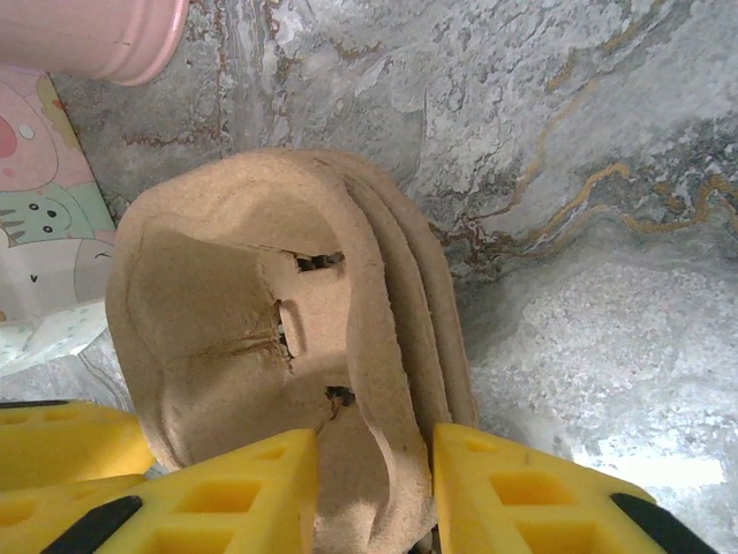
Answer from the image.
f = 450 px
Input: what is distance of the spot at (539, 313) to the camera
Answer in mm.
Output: 129 millimetres
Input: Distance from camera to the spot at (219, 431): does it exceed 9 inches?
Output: no
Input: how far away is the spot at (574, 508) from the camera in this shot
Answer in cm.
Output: 6 centimetres
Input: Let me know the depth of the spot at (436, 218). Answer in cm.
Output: 14 centimetres
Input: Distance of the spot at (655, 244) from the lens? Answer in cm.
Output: 11 centimetres
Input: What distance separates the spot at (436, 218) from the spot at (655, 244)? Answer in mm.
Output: 59 millimetres
